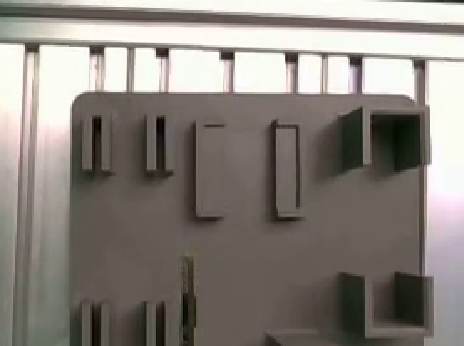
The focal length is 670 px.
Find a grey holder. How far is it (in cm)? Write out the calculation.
Pixel: (288, 193)
Edges: (71, 277), (429, 279)
Apparent span = sqrt((429 - 71)**2 + (279 - 277)**2) = 358 px
Real span ~ 20.1 cm
Depth = focal length * real span / apparent span = 670 * 20.1 / 358 = 37.6 cm
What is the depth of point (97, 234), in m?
0.39
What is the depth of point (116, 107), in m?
0.39
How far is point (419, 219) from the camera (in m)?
0.40
